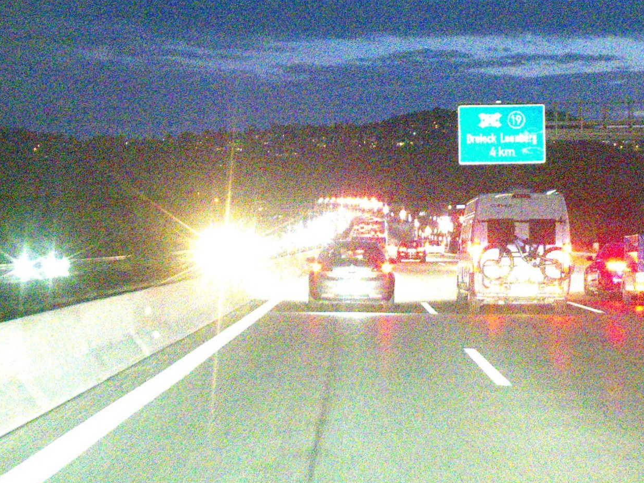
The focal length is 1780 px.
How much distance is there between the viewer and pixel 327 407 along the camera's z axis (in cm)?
1621

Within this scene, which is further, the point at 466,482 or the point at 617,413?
the point at 617,413

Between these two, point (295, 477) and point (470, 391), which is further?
point (470, 391)

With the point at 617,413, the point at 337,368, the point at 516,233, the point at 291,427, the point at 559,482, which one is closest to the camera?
the point at 559,482

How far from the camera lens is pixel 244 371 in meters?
20.6

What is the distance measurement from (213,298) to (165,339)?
25.9 feet

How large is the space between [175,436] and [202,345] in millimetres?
11368

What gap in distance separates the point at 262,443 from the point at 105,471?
6.19 ft

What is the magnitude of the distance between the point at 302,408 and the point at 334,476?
467cm

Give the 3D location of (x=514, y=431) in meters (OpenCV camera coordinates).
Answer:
(1.54, 1.52, 14.25)

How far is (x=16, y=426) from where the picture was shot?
13.4m

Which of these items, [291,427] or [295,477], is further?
[291,427]

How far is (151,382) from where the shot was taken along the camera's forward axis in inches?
735

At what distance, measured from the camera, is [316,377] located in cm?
1983

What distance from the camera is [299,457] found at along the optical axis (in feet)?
41.0

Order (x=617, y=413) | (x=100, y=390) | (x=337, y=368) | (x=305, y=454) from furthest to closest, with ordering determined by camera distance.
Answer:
(x=337, y=368)
(x=100, y=390)
(x=617, y=413)
(x=305, y=454)

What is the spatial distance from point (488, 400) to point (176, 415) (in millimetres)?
3334

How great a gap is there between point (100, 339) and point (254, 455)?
20.1 feet

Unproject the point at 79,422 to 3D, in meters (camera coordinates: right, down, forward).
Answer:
(-1.99, 1.48, 14.69)

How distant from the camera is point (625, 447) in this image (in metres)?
13.2

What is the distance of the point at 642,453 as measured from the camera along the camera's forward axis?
503 inches

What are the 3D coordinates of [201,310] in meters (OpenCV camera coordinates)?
(-1.94, 1.10, 28.63)

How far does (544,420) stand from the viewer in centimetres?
1521
